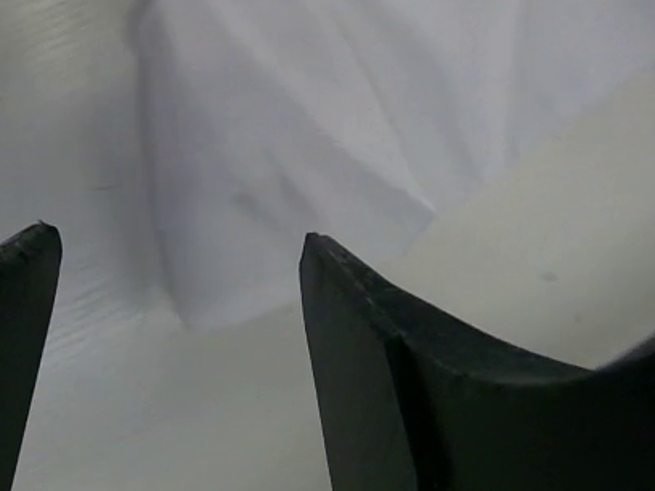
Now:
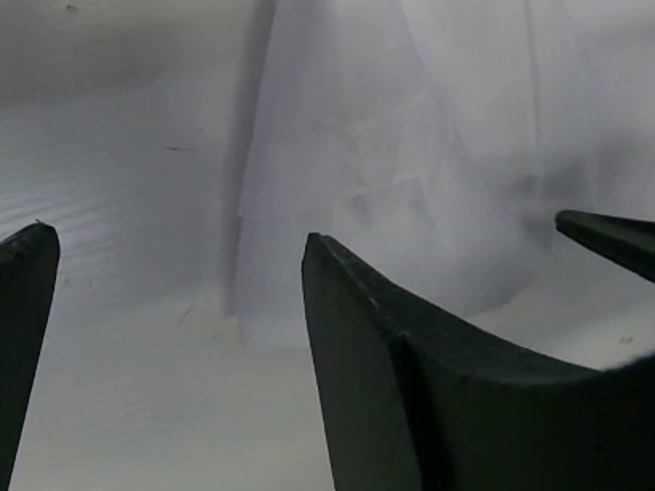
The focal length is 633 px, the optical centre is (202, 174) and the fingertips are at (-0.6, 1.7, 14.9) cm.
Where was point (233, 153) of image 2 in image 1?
[144, 181]
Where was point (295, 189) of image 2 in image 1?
[200, 201]
